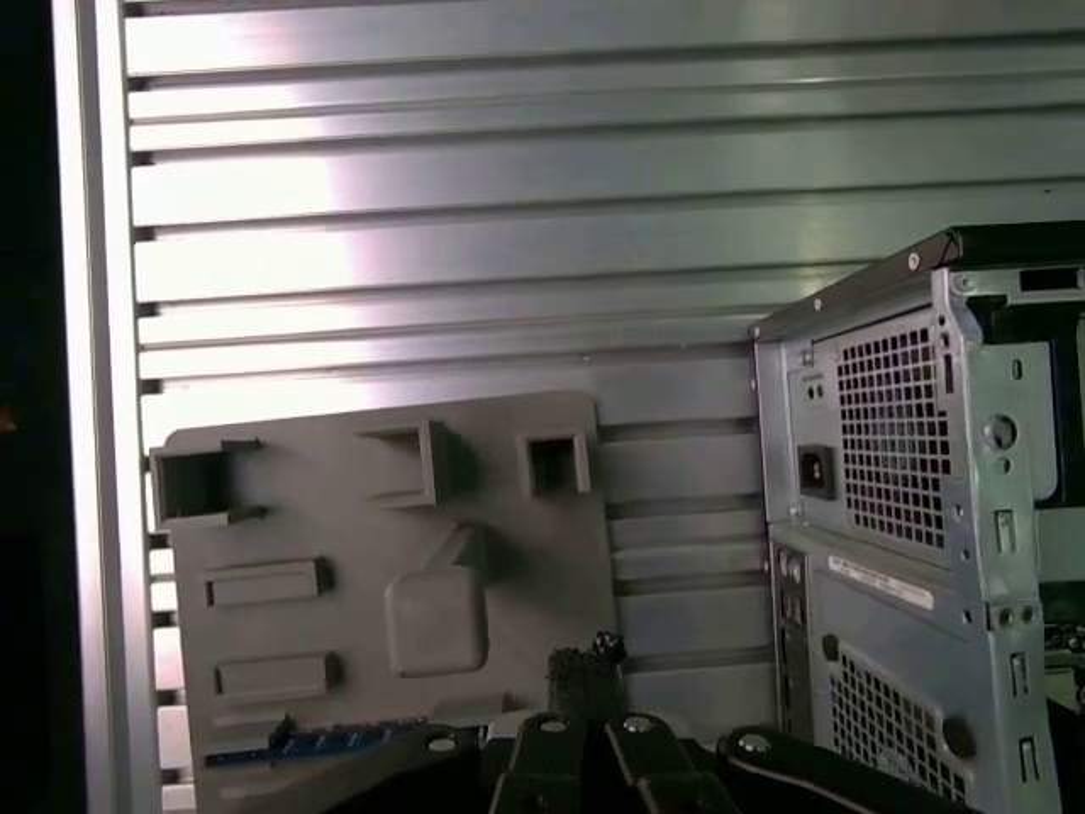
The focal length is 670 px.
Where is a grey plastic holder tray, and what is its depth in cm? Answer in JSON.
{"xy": [450, 512], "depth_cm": 33.6}
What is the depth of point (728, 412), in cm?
34.7
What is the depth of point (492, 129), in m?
0.35
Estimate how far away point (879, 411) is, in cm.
25.1
